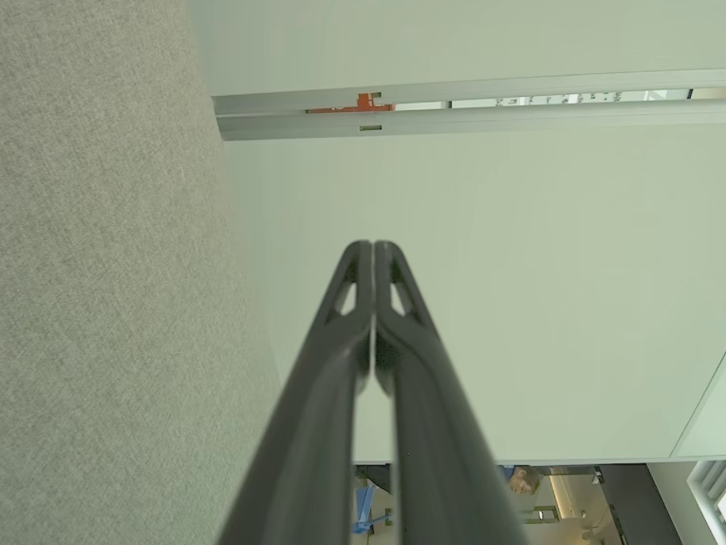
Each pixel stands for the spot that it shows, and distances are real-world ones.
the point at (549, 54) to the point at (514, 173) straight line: 0.20 meters.
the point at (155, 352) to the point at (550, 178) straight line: 0.70 meters.
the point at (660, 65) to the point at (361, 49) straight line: 0.44 meters.
